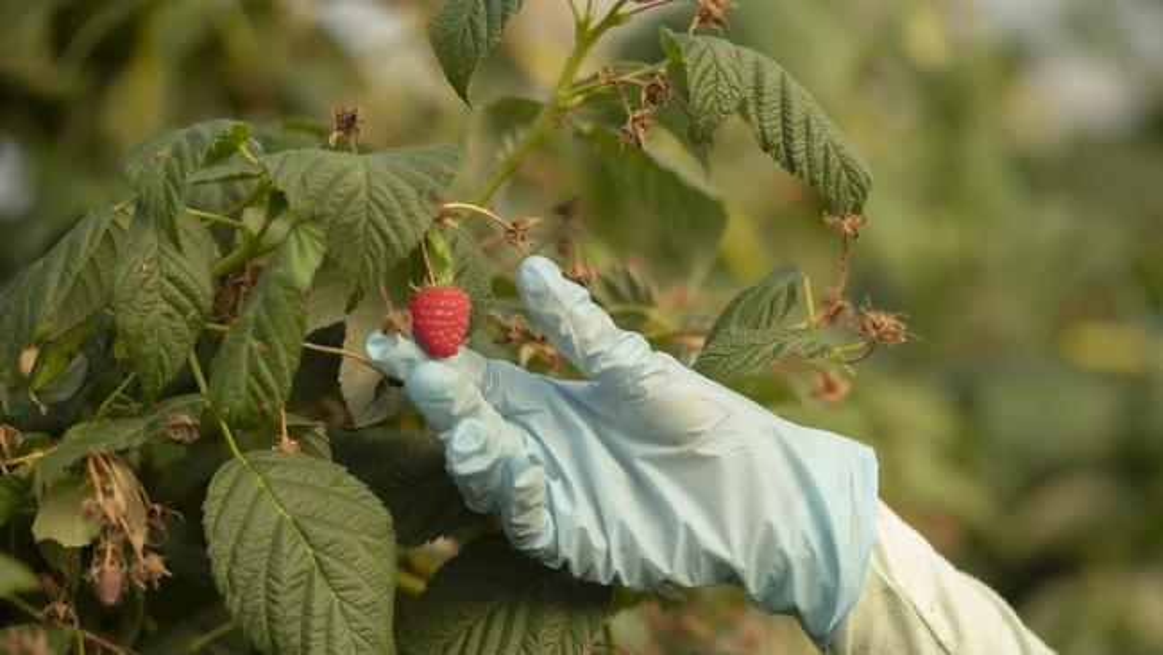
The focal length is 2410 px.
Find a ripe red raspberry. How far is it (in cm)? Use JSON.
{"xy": [441, 319], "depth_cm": 72.7}
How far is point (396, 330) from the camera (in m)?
0.729
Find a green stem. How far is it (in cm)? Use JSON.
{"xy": [213, 410], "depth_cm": 71.8}
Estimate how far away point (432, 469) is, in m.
0.800
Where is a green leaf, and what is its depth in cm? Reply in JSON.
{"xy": [768, 115], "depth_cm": 77.2}
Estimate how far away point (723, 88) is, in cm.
76.3
